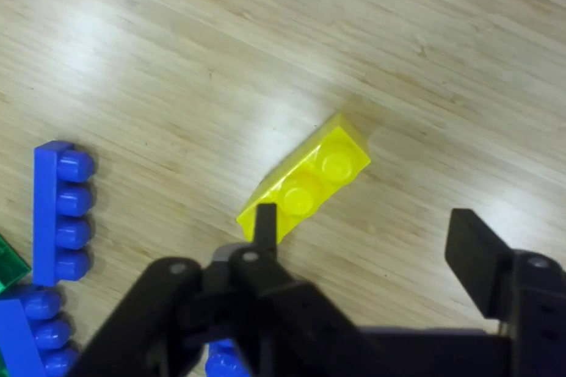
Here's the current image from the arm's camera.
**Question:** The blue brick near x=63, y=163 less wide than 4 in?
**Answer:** yes

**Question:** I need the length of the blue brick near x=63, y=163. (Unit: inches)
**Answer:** 5

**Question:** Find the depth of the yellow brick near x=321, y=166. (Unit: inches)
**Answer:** 11

